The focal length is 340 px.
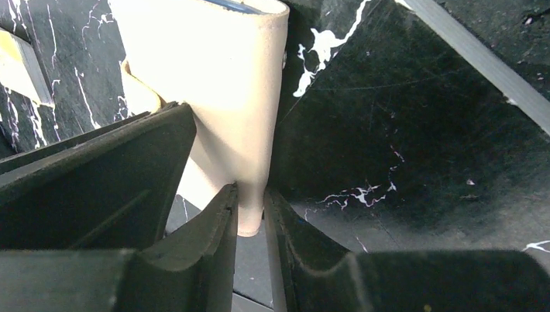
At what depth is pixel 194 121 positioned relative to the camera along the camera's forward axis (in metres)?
0.13

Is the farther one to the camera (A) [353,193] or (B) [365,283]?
(A) [353,193]

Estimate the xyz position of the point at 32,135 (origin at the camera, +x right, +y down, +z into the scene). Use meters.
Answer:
(-0.272, -0.023, 0.358)

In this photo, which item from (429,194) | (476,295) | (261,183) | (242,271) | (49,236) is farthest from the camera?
(242,271)

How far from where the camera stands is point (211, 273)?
7.4 cm

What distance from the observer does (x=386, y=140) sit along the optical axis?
105 mm

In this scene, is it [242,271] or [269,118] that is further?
[242,271]

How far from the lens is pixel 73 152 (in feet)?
0.30

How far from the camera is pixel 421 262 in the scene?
0.111 feet

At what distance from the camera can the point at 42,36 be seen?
22.1 centimetres

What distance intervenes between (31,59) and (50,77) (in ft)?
0.06

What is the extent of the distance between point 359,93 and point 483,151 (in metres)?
0.04

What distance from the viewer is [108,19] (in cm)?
16.4

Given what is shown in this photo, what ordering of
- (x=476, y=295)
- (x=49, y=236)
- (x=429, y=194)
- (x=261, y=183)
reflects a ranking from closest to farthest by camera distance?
1. (x=476, y=295)
2. (x=49, y=236)
3. (x=429, y=194)
4. (x=261, y=183)

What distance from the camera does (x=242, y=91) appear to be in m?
0.11

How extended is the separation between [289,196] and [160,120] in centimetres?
6.2

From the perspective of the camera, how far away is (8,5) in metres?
0.23

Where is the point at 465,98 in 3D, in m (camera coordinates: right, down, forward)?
(0.048, -0.015, 0.086)

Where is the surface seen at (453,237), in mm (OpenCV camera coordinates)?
(56, 26, 108)

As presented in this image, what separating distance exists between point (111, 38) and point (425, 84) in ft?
0.51

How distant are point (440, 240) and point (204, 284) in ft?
0.27

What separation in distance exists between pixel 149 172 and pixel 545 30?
119 millimetres

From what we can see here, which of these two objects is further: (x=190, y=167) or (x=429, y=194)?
(x=190, y=167)
